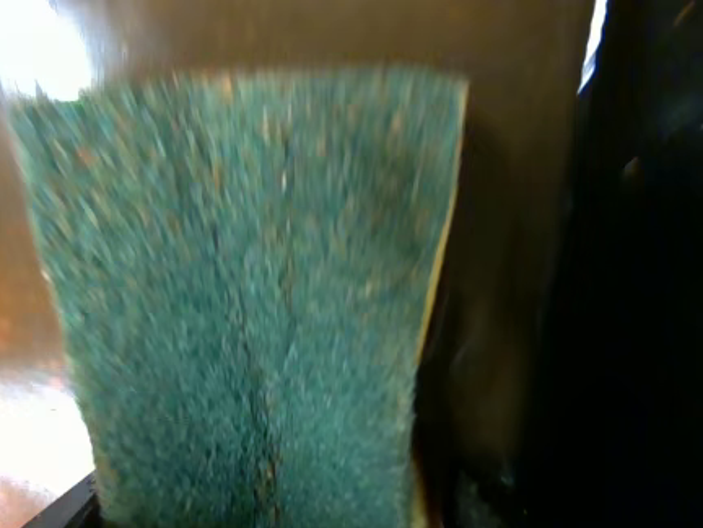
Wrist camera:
How far is the green sponge displaced vertically from the end effector's aim, in the end effector frame?
=> up: 2.1 in
L/R offset to the green sponge from the tips?
=> left: 0.2 in
